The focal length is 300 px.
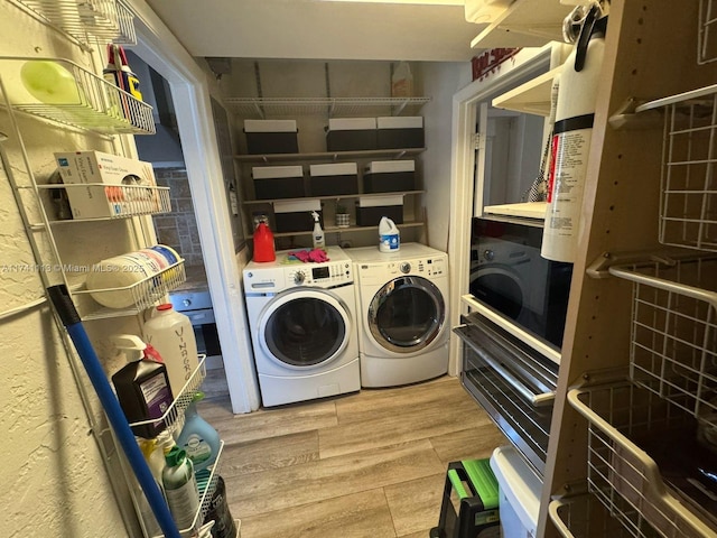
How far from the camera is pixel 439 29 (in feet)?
4.65

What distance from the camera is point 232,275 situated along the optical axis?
6.00 feet

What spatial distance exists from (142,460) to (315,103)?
2251mm

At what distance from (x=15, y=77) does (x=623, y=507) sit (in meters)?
1.44

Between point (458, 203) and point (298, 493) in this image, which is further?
point (458, 203)

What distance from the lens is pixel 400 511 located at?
1.40 meters

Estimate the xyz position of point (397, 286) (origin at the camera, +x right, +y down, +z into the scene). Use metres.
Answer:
(0.26, 0.12, 2.03)

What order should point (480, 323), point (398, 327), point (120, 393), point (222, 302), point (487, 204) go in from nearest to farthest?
point (120, 393), point (480, 323), point (222, 302), point (398, 327), point (487, 204)

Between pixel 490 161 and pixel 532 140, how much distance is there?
39 centimetres

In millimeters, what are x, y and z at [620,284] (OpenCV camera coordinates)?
(481, 28, 559)

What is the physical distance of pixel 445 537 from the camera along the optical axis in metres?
1.18

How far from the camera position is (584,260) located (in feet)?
1.76

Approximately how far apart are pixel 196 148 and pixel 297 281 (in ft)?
2.96

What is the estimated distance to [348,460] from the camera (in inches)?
65.8

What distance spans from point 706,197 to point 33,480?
3.92 ft

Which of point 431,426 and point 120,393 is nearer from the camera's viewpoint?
point 120,393

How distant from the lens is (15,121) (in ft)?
1.74

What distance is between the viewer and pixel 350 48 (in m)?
1.58

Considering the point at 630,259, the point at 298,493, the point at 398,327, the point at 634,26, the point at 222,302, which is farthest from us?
the point at 398,327

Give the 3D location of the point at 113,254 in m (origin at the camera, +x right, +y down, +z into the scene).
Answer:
(-0.65, -0.04, 0.81)

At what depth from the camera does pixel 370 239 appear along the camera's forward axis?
281 centimetres

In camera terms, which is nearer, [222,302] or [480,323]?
[480,323]

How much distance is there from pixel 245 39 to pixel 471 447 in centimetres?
242
